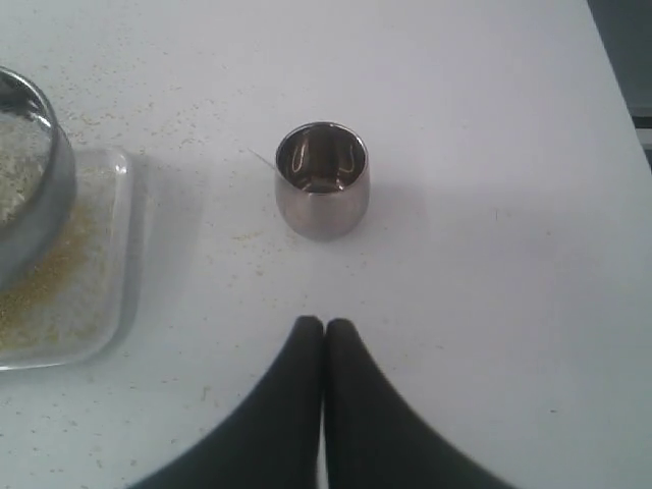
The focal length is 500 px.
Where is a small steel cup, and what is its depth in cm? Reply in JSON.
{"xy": [322, 160], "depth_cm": 40.7}
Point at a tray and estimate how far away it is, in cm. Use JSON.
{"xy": [59, 315], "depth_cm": 38.8}
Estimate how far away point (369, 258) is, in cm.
40.7
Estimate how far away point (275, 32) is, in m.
0.554
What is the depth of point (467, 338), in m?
0.370
